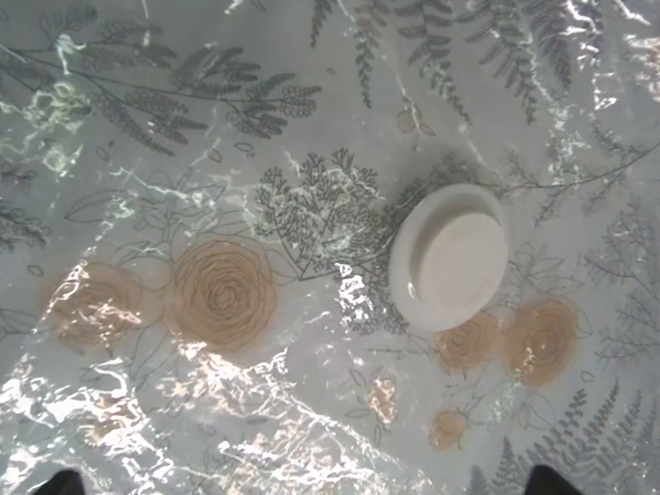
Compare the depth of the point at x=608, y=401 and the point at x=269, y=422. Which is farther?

the point at x=608, y=401

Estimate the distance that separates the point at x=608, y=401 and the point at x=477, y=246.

approximately 12.8 centimeters

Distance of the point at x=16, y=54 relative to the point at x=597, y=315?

approximately 25.3 centimeters

